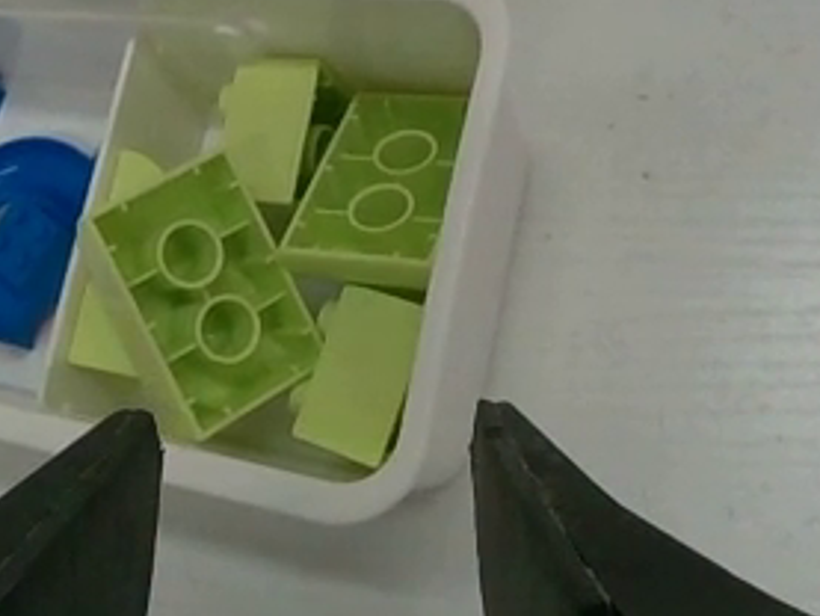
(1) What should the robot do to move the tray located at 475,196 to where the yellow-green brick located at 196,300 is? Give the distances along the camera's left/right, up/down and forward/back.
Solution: 5.0 centimetres to the left; 1.8 centimetres down; 2.8 centimetres forward
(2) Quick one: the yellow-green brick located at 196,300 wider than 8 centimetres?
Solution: no
